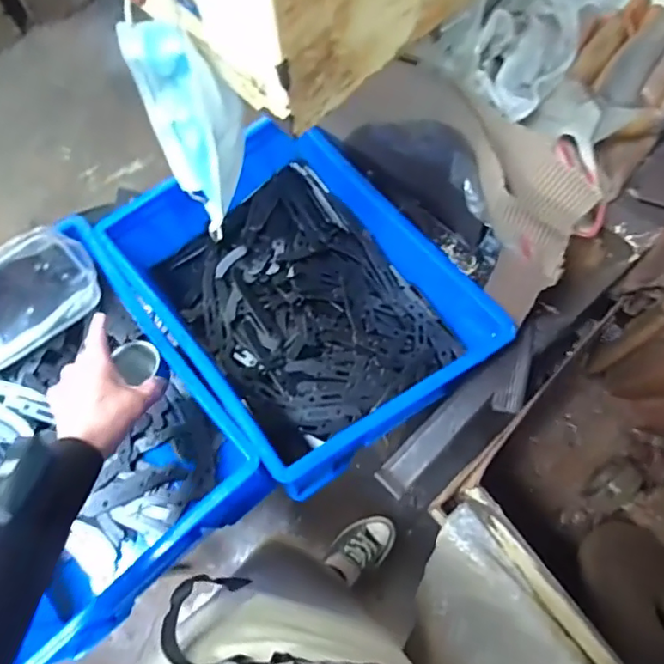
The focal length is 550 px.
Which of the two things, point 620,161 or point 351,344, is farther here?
point 351,344

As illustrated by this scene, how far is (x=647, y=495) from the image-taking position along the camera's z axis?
56.6cm

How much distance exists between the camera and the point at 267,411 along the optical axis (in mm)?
666

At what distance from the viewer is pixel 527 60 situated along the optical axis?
0.473 meters

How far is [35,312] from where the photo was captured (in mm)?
662

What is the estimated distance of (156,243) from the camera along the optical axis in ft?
2.398

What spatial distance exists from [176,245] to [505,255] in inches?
17.10

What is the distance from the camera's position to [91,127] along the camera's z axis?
1.712m

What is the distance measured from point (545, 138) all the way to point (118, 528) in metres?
0.611

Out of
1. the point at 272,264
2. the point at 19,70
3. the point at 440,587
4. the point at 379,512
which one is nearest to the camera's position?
the point at 440,587

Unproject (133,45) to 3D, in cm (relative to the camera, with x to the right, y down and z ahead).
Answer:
(-13.9, -20.0, 38.3)

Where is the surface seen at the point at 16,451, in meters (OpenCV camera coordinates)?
(-0.241, 0.091, 0.421)

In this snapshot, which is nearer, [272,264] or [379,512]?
[272,264]

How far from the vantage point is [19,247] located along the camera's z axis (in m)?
0.635

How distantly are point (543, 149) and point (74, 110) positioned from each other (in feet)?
5.483

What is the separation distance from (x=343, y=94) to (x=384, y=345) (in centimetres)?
37.4

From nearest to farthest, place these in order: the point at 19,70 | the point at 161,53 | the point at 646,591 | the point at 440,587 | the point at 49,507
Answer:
the point at 161,53
the point at 49,507
the point at 646,591
the point at 440,587
the point at 19,70

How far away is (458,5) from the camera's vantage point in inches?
15.76

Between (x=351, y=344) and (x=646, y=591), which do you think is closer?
(x=646, y=591)

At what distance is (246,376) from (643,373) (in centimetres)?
44.5

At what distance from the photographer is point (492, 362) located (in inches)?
25.34

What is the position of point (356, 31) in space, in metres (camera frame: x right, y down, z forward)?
(0.015, -0.183, 0.334)

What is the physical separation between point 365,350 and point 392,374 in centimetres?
4.4
